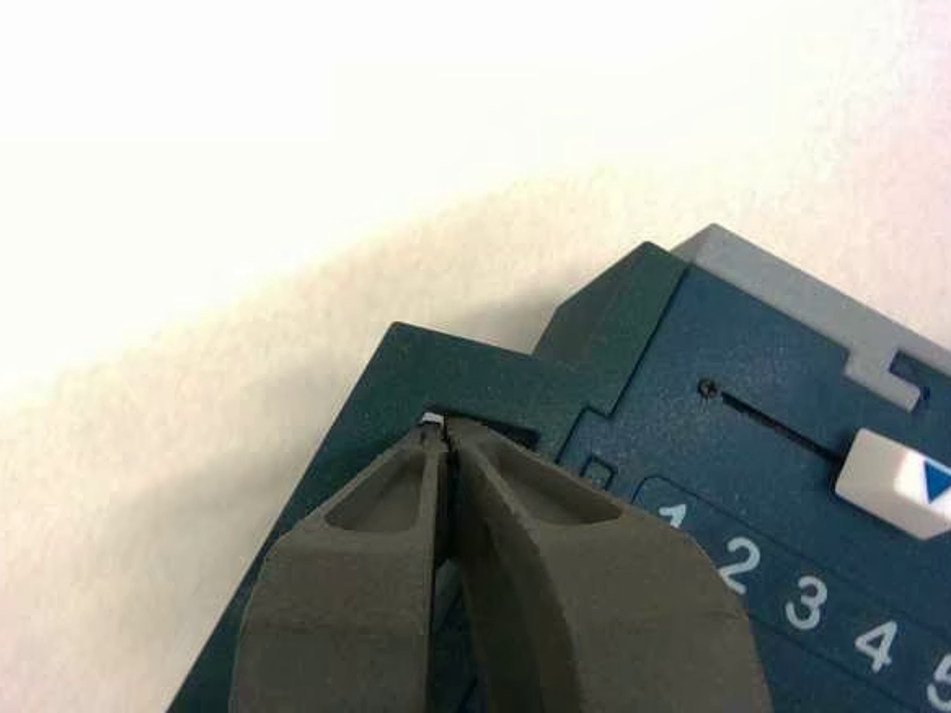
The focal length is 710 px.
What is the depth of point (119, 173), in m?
0.23
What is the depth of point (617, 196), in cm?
23.5
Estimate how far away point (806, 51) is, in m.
0.24
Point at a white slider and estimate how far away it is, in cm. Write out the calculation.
Location: (902, 483)
Edge pixels: (887, 521), (922, 454)
Apparent size = sqrt((922 - 887)^2 + (521 - 454)^2) = 76 px
True size: about 1.4 cm
Distance from the camera = focal length * true size / apparent size = 710 * 1.4 / 76 = 13.1 cm
